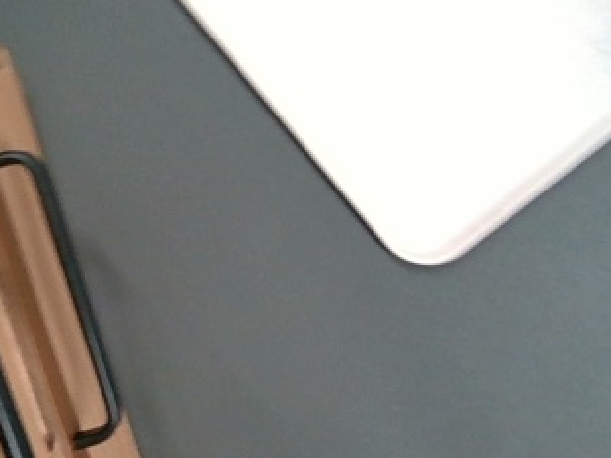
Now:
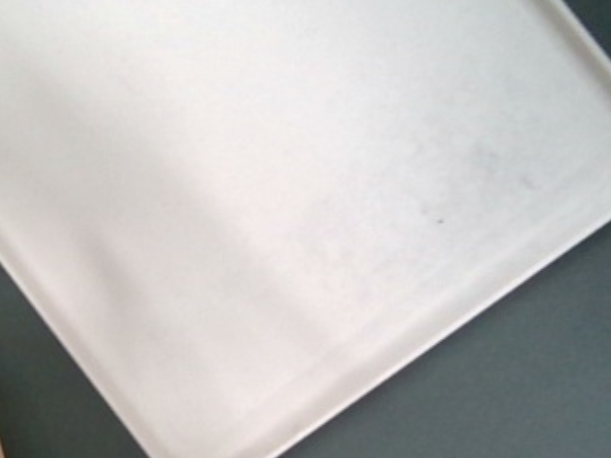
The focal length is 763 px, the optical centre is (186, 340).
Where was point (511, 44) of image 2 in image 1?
out of view
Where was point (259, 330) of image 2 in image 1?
[469, 142]
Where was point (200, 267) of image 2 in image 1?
[425, 96]
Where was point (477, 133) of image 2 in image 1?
out of view
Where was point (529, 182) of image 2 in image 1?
out of view
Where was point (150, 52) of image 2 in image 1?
out of view
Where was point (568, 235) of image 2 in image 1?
out of view
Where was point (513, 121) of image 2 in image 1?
out of view
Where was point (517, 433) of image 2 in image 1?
out of view
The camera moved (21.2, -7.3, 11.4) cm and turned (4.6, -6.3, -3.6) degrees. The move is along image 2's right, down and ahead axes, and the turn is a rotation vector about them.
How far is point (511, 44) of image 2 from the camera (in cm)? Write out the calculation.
Match in image 1: out of view, so can't triangulate
Depth ≈ 32.5 cm
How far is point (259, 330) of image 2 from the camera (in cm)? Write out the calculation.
Match in image 1: (469, 142)
Lens distortion: small
Corrected for the turn = (469, 142) rotated by (-4.6, 6.3, 3.6) degrees = (574, 219)
Parallax in x = 574 - 259 = 315 px
Pixels from centre = 574 - 186 = 388 px
Depth = (focal length * move right - pixels from centre * move ahead) / parallax = (763 * 21.2 - 388 * 11.4) / 315 = (16175.6 - 4423.2) / 315 = 11752.4 / 315 = 37.3 cm
